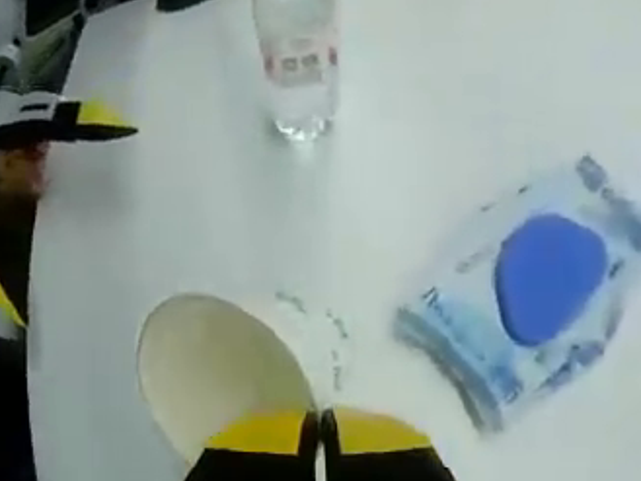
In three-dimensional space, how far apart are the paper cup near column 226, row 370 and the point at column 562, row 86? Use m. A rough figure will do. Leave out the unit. 0.42
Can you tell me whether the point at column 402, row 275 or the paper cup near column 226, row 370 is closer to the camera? paper cup near column 226, row 370
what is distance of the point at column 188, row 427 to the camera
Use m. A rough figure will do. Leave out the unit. 0.13
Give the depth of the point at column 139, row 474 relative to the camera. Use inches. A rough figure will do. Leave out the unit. 9
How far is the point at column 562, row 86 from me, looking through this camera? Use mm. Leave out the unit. 364
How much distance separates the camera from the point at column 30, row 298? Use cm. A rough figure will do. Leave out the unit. 28
